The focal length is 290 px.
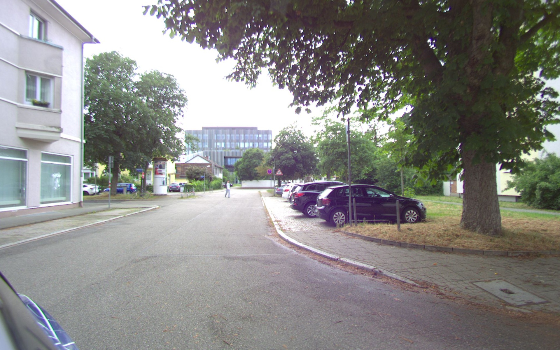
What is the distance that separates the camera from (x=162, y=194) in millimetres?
31484

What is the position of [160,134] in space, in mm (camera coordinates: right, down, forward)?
(-11393, -3787, 28766)

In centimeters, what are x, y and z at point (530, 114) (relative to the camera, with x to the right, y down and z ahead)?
(592, -134, 676)

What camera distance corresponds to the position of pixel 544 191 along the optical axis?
14878 mm

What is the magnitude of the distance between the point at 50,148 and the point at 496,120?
18.2 m

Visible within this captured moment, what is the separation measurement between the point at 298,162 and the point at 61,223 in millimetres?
25281

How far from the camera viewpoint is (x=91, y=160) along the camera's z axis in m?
27.5

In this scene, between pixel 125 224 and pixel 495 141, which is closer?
pixel 495 141

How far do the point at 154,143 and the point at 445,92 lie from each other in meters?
33.1

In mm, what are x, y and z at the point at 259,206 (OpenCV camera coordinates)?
(-1232, 2327, 21706)

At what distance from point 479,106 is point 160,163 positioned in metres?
30.4

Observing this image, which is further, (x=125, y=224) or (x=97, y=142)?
(x=97, y=142)

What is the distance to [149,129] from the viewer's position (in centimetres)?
3097

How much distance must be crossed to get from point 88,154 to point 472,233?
2841 cm

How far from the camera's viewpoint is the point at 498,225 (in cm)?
654

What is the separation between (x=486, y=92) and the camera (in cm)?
542

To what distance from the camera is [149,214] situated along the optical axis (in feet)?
49.2

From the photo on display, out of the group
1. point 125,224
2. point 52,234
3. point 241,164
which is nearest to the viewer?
point 52,234

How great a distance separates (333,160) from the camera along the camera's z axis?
2627cm

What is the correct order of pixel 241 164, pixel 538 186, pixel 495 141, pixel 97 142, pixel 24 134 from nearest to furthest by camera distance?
1. pixel 495 141
2. pixel 24 134
3. pixel 538 186
4. pixel 97 142
5. pixel 241 164

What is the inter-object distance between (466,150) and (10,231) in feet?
44.2

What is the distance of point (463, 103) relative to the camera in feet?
18.7

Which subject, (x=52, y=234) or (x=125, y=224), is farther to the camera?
(x=125, y=224)
